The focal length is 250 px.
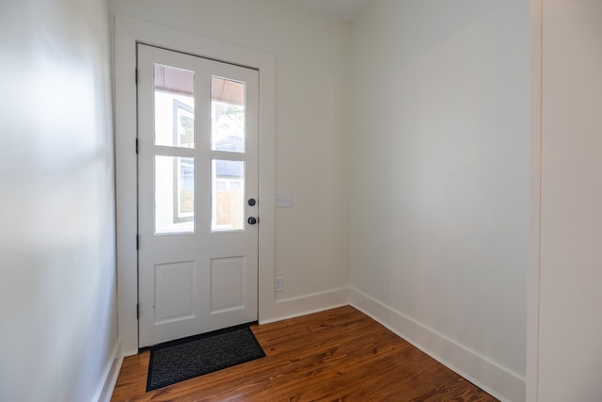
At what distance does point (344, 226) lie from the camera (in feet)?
8.49

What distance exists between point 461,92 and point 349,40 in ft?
4.91

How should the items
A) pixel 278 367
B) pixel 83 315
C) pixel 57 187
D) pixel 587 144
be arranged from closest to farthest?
1. pixel 587 144
2. pixel 57 187
3. pixel 83 315
4. pixel 278 367

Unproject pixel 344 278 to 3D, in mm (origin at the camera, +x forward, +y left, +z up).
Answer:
(2592, -460, -812)

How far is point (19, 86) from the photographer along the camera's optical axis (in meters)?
0.64

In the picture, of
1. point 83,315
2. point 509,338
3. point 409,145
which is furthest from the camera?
point 409,145

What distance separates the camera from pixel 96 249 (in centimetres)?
127

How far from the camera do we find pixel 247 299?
213 cm

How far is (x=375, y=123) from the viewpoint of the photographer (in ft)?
7.43

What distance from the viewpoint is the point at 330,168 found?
2514 mm

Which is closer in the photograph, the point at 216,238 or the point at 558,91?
the point at 558,91

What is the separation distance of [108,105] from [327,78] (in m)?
1.86

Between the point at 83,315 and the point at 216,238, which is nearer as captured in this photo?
the point at 83,315

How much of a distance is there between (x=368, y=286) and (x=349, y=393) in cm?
108

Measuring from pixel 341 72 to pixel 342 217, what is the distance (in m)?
1.51

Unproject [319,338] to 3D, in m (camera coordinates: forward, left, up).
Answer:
(1.94, -0.14, -1.08)

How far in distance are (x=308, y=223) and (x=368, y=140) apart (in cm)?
98

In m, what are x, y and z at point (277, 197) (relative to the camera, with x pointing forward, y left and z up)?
(2.25, 0.22, 0.03)

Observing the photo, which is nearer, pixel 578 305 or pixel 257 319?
pixel 578 305

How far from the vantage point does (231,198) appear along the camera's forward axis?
82.0 inches

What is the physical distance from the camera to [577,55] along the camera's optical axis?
27.4 inches

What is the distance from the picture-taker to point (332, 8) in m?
2.33

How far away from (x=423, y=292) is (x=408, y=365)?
50 centimetres
